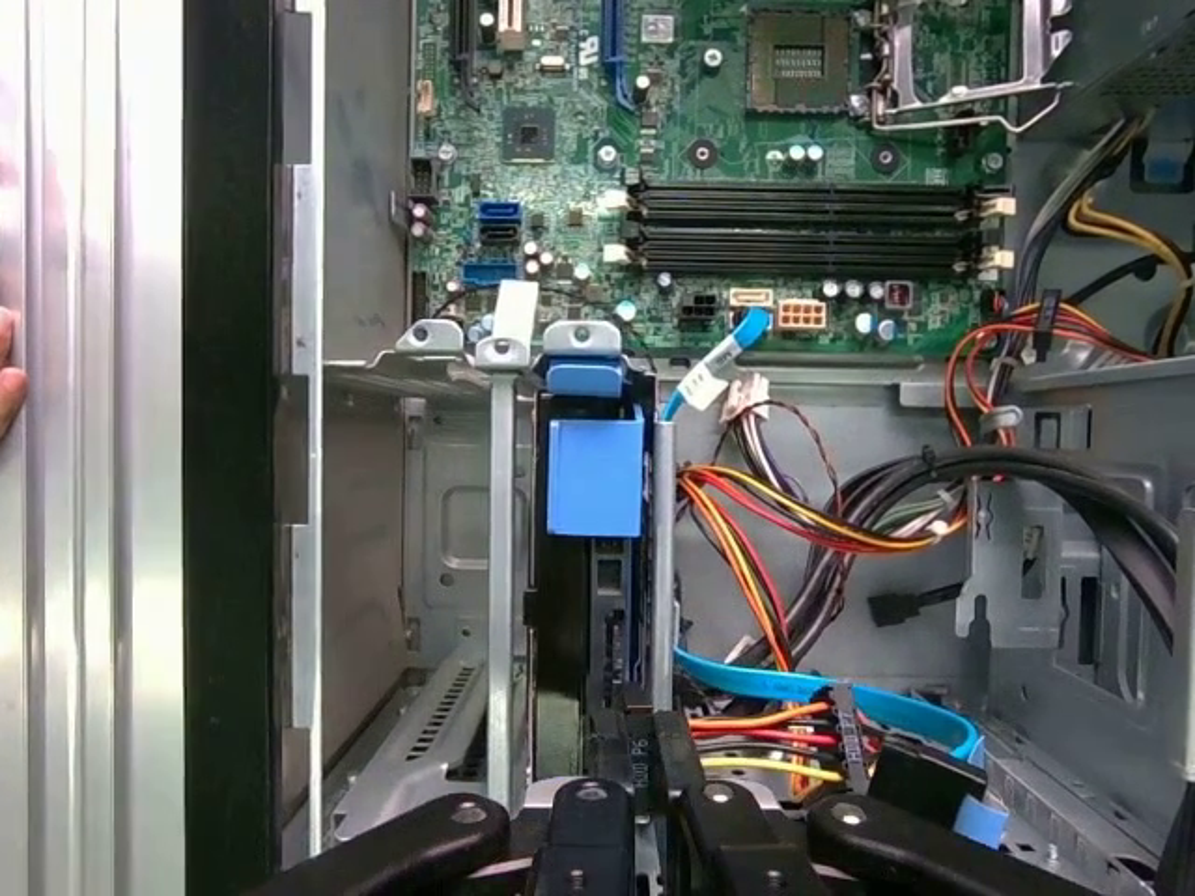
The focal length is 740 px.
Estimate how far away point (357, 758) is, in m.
0.224
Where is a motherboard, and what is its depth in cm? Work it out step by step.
Pixel: (678, 163)
Edge pixels: (411, 178), (1003, 178)
Apparent span = 1003 - 411 = 592 px
Physical span ≈ 24.2 cm
Depth = focal length × physical span / apparent span = 740 × 24.2 / 592 = 30.2 cm
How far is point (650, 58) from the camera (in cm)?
30.1
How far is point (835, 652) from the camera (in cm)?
32.4
